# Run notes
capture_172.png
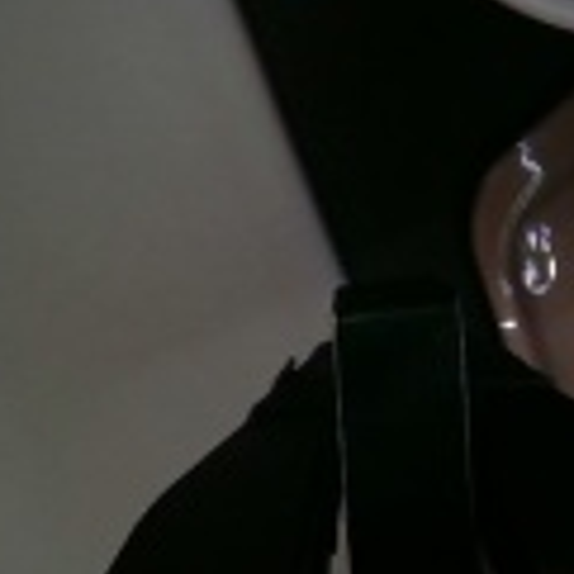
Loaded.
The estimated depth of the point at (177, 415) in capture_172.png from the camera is 0.221m.
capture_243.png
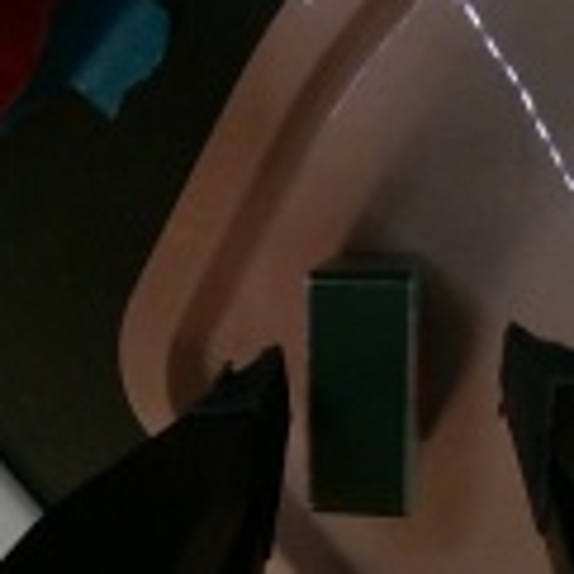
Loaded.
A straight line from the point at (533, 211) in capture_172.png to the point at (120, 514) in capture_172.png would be 0.139m long.
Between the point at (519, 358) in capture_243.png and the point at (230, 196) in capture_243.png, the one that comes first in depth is the point at (519, 358) in capture_243.png.
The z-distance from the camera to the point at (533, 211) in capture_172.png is 0.211m.
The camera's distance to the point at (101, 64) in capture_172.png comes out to 0.207m.
